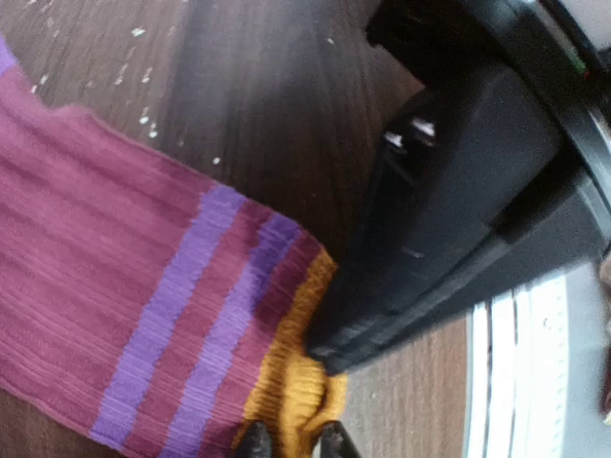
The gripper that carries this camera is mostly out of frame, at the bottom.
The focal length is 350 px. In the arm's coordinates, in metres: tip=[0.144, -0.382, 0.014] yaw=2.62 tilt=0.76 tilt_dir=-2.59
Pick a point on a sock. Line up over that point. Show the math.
Sock: at (135, 298)
Spot straight below the gripper: (294, 436)
Error right in the image ≈ -0.047 m
Error up in the image ≈ 0.039 m
Image right, in the arm's axes = (cos(yaw), sin(yaw)) = (cos(2.62), sin(2.62)) = (-0.867, 0.498)
Image up, in the arm's axes = (-sin(yaw), cos(yaw)) = (-0.498, -0.867)
Move = error right × image right + error up × image up = -0.047 × (-0.867, 0.498) + 0.039 × (-0.498, -0.867) = (0.021, -0.057) m
Target = tip + move = (0.144, -0.382) + (0.021, -0.057) = (0.165, -0.439) m
Distance to move = √(0.021² + (-0.057)²) = 0.061 m
Lined up already (within 0.02 m)? 0.061 ≥ 0.02, so no
